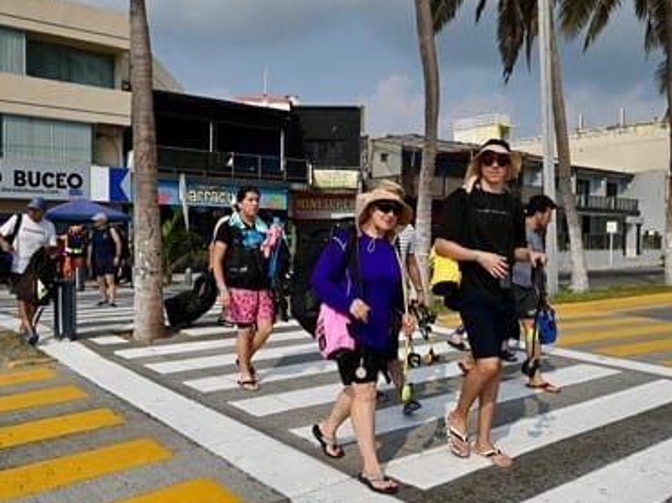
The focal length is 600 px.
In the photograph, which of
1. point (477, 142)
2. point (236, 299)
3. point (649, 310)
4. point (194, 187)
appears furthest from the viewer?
point (477, 142)

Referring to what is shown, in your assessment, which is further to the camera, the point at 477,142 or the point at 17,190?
the point at 477,142

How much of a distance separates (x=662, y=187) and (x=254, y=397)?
48.2 meters

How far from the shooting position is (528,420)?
15.8ft

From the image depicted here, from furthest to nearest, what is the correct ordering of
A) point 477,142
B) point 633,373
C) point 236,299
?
point 477,142
point 633,373
point 236,299

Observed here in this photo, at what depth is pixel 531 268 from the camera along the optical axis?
5827mm

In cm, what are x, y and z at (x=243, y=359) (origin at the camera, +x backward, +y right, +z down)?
(-555, -85, 99)

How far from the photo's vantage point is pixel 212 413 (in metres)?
4.75

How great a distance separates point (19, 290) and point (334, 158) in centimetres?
2453

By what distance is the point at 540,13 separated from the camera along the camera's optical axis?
42.6 feet

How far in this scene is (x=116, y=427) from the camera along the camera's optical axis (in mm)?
4396

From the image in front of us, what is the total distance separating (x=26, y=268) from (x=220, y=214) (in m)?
19.7

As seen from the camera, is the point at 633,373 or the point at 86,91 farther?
the point at 86,91

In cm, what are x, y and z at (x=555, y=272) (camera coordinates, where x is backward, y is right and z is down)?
(-1315, 473, 45)

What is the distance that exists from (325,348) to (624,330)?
25.6ft

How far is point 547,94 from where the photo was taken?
12942 mm

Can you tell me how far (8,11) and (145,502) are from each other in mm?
22591

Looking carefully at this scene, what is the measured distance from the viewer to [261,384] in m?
5.67

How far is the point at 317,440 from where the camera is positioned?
4071 millimetres

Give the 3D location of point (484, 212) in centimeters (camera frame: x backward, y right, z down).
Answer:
(-376, 92, -24)

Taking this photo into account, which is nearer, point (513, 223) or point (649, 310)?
point (513, 223)

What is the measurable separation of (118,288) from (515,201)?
47.0 ft

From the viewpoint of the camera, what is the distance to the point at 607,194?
45447 mm
